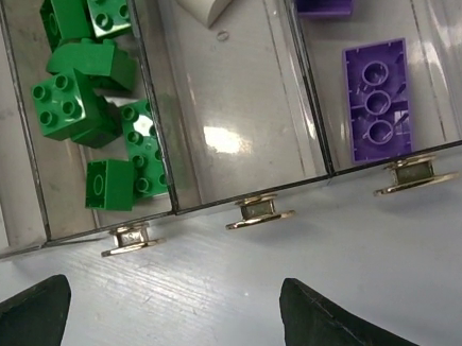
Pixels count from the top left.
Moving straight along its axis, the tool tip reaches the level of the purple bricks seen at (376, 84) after 12.6 cm.
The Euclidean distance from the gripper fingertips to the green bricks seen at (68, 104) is 14.8 cm.
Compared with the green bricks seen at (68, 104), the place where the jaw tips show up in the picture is lower.
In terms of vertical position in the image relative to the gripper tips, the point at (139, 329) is further down.
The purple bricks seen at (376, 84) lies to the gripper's right.
